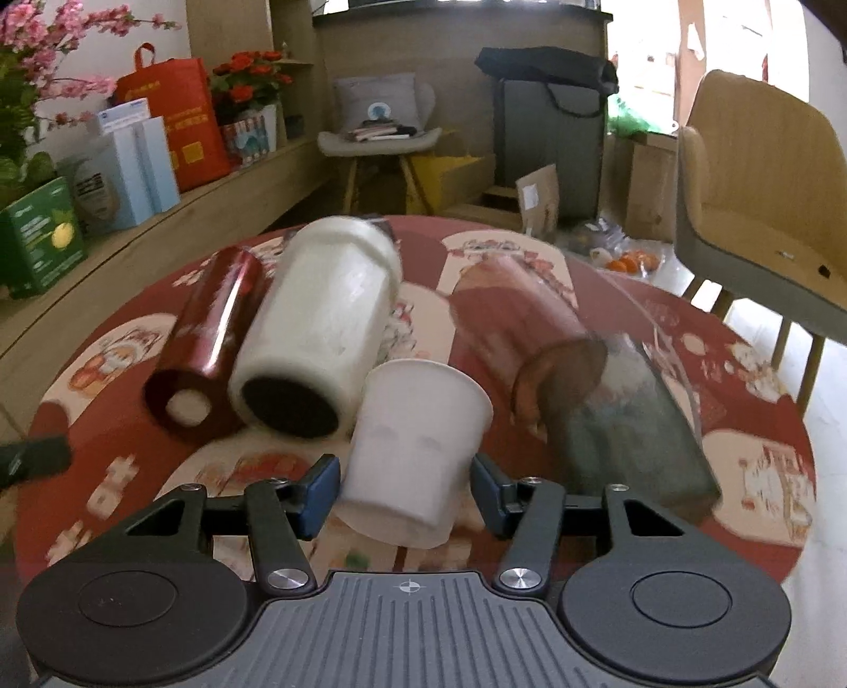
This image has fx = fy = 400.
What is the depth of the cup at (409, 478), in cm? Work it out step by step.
Real size ≈ 7.0 cm
Endpoints: (394, 544), (438, 362)
Size in pixels = √((438 − 394)² + (544 − 362)²) = 187 px
Depth = focal length × real size ÷ size in pixels = 400 × 7.0 ÷ 187 = 15.0 cm
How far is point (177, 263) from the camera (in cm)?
83.7
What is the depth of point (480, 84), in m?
1.39
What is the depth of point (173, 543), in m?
0.06
